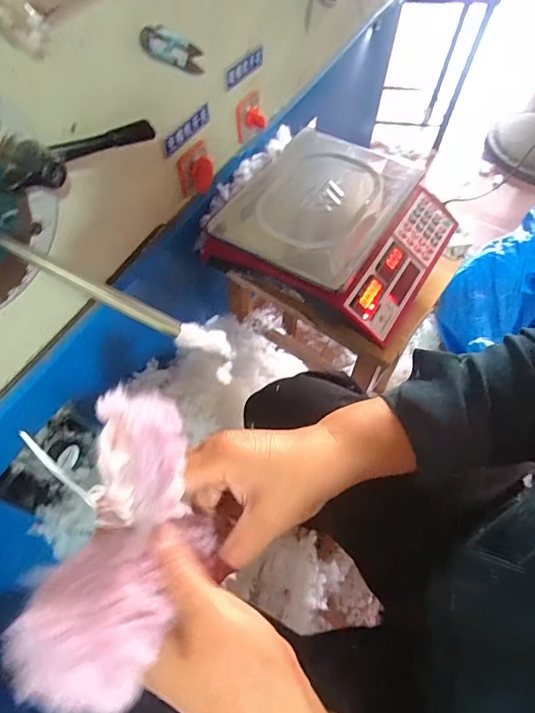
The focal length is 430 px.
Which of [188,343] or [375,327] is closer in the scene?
[188,343]

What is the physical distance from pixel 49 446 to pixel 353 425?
519mm

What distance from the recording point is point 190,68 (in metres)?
0.52

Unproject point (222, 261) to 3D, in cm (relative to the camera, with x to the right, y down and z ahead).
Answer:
(-7.1, -15.0, 67.6)

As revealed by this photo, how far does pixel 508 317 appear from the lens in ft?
3.43

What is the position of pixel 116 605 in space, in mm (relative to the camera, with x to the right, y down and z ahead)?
(-68, 113, 196)

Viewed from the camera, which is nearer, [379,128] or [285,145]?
[285,145]

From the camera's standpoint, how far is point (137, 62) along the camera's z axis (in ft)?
1.49

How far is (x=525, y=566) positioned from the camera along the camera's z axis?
0.699 ft

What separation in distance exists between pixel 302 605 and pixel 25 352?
656mm

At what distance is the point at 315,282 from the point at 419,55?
131.3cm

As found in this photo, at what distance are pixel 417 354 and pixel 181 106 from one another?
1.416 ft

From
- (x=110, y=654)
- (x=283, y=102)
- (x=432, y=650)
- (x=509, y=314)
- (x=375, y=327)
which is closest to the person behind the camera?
(x=110, y=654)

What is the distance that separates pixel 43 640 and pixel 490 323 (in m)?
1.08

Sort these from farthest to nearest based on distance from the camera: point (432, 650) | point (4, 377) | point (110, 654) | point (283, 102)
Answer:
1. point (283, 102)
2. point (4, 377)
3. point (432, 650)
4. point (110, 654)

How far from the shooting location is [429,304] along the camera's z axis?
2.247 feet

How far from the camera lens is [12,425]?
0.55 m

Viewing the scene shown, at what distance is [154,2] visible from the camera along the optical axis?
432 millimetres

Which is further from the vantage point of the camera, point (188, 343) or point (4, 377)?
point (4, 377)

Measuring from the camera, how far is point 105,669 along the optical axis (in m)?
0.18

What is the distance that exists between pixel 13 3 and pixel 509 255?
1094 mm

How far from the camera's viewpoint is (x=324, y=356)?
44.48 inches

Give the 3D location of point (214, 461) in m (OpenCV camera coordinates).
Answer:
(-0.033, 0.066, 0.271)
